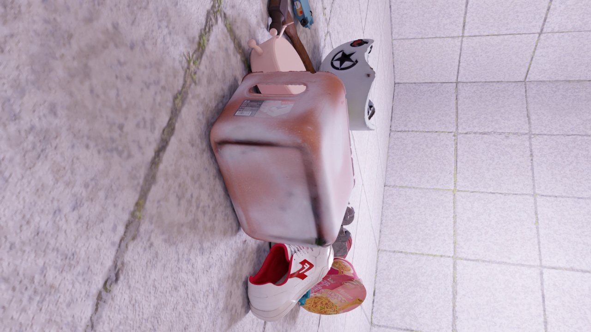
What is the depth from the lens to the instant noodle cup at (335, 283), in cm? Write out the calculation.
Edge pixels: (348, 261), (309, 312)
Actual span across the view ≈ 16.6 cm
Span in the image = sqrt((348 - 309)^2 + (312 - 261)^2) = 64 px
Focal length ≈ 420 px
Depth = focal length * actual span / span in the image = 420 * 16.6 / 64 = 108.9 cm
